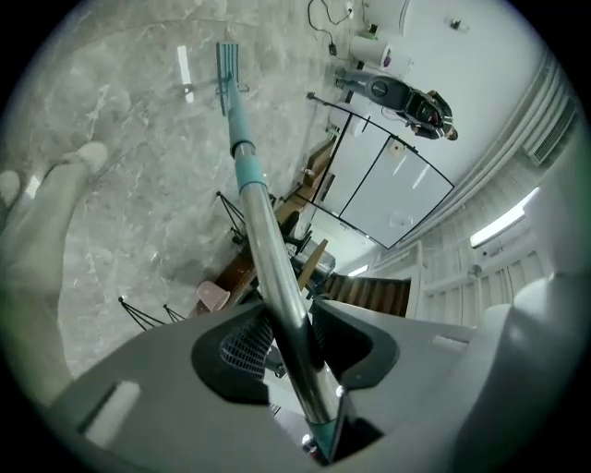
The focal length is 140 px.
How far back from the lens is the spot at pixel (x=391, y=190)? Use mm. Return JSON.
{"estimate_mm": 1362}
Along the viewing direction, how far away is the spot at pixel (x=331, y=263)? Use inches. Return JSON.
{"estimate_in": 112.8}
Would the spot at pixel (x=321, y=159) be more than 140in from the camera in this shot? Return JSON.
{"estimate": false}
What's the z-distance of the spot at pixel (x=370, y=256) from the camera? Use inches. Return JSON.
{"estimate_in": 163.4}
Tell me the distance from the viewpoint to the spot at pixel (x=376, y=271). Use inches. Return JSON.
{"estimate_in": 134.8}
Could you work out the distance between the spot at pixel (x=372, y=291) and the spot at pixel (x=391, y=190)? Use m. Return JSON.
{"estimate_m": 2.256}
